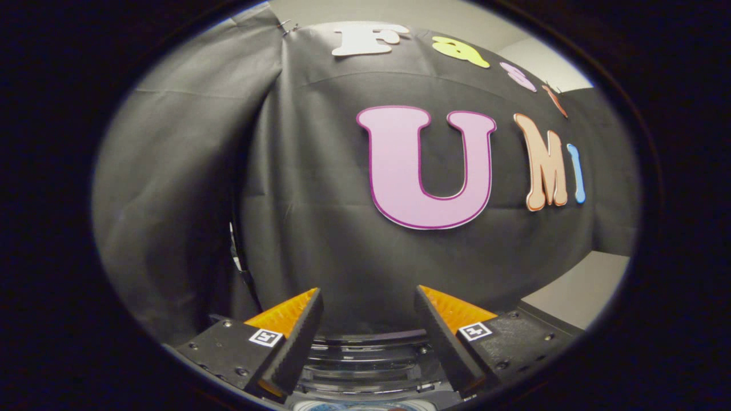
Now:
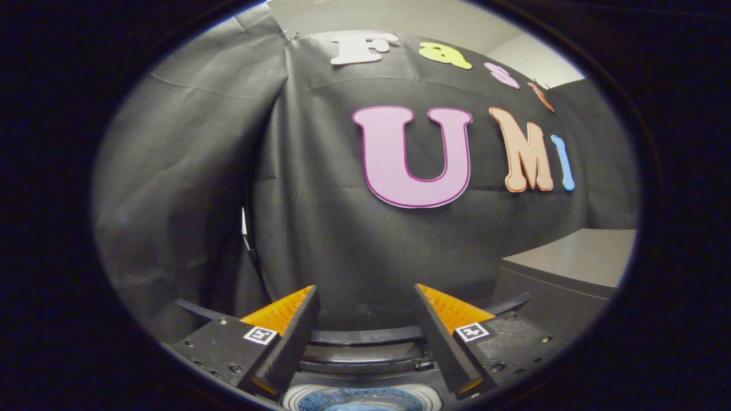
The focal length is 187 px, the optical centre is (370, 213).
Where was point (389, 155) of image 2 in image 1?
[399, 169]
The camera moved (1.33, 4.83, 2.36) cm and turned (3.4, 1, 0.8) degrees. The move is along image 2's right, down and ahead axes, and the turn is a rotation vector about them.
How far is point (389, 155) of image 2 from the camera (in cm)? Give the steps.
Match in image 1: (399, 169)
Lens distortion: too large to triangulate
Depth ~ 34.8 cm
